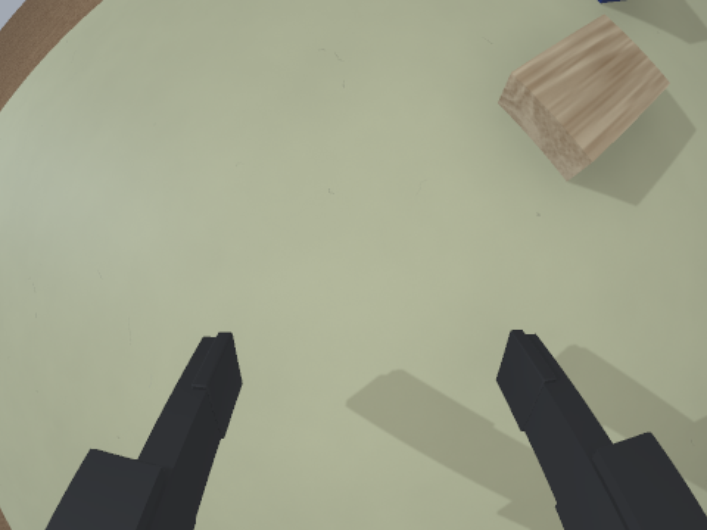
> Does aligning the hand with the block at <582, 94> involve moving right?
Yes.
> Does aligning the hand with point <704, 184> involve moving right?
Yes.
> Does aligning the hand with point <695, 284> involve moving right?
Yes.
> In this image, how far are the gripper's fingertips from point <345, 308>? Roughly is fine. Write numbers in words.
Thirty-two millimetres.
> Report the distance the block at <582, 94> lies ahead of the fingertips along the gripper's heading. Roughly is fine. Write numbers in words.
Thirty-five millimetres.
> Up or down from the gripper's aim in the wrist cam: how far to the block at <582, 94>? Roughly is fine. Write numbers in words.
Up: ninety-four millimetres.
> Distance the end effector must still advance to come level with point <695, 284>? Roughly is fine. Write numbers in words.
Nine millimetres.
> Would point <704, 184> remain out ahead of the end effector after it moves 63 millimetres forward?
No.
